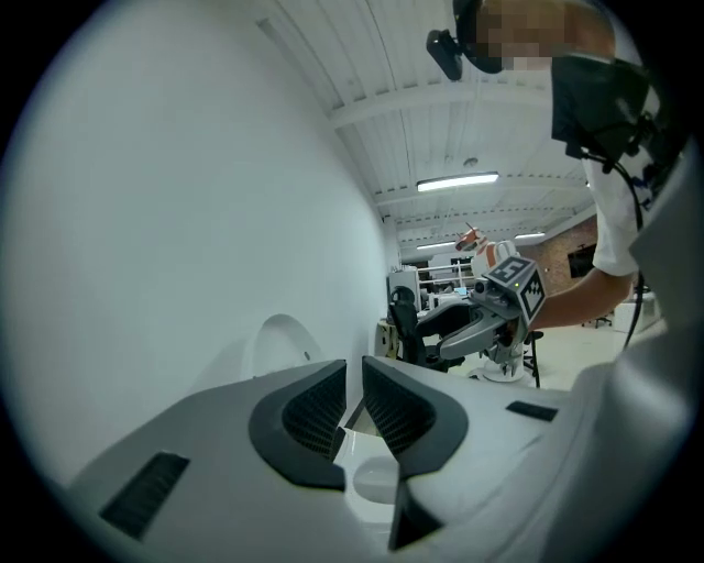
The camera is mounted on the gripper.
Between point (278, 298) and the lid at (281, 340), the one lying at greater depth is point (278, 298).
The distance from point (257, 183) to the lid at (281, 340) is 24 in.
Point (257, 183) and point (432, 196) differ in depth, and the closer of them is point (257, 183).
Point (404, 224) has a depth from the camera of 160 in.
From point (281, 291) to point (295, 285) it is 4 in.
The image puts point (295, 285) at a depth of 29 in.
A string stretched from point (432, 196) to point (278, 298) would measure 116 in.
